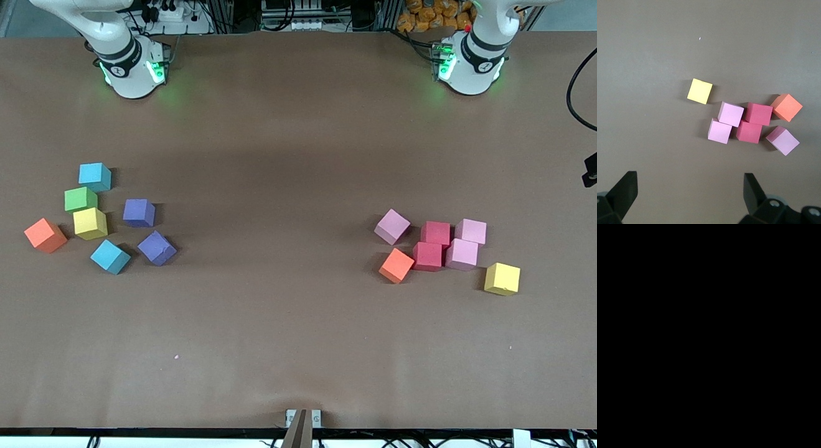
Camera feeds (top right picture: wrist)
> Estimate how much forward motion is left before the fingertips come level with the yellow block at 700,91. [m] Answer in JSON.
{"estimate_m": 0.382}
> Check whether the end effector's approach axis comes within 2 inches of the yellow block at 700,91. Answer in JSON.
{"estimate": false}
